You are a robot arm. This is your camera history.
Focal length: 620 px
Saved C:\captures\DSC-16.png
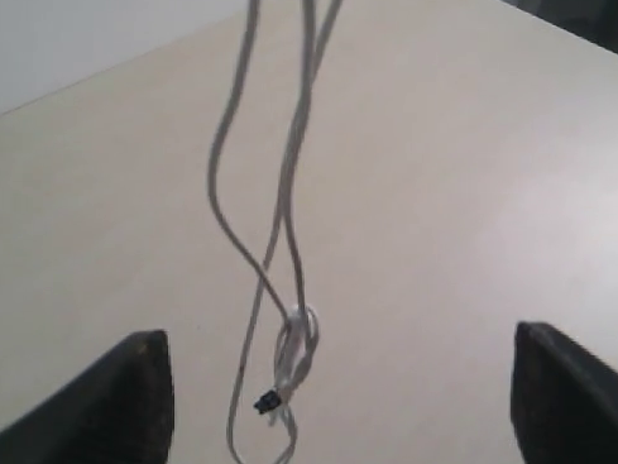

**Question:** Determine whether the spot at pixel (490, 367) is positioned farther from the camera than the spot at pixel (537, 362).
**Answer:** yes

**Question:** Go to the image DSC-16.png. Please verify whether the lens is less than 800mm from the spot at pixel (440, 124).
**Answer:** yes

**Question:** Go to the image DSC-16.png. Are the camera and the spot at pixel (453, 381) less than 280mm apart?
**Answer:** no

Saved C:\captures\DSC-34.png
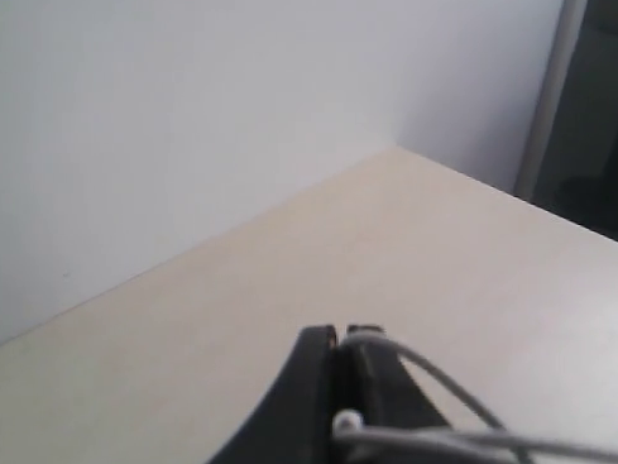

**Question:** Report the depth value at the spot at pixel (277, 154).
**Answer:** 766mm

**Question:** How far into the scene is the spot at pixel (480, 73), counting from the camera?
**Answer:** 1078mm

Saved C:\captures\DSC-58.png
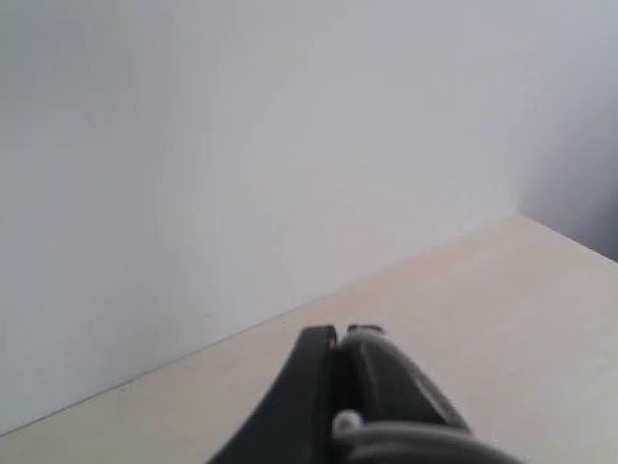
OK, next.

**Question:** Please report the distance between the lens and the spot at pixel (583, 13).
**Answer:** 841mm

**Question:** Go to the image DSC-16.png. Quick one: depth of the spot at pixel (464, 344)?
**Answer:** 409mm

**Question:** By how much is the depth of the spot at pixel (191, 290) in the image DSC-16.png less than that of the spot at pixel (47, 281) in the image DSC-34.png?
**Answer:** 183mm

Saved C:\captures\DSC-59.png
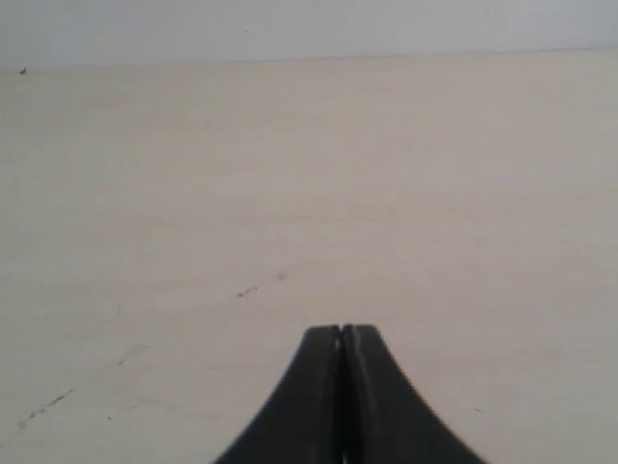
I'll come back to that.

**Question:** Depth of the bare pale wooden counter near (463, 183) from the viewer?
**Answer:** 467mm

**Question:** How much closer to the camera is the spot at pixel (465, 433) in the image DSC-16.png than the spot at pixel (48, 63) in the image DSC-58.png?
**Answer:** 97mm

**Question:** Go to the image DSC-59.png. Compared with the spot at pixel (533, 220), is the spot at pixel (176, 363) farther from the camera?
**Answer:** no

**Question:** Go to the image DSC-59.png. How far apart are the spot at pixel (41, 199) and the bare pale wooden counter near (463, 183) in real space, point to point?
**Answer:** 313mm

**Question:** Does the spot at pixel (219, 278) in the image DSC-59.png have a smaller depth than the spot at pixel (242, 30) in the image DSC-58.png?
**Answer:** yes

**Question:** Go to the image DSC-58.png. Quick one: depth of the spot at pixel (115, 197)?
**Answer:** 550mm

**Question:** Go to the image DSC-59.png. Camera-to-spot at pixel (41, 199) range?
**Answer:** 465mm

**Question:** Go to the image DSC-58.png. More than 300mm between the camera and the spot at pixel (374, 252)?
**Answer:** yes

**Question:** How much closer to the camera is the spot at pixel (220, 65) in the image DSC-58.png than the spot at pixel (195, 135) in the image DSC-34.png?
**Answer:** 105mm

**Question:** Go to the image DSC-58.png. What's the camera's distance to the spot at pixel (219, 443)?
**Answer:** 595mm

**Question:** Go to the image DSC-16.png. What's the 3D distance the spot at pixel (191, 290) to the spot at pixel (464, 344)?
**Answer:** 184mm

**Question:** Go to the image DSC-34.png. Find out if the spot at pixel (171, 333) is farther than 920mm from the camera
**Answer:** no

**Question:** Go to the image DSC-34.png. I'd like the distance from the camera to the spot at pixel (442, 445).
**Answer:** 77mm

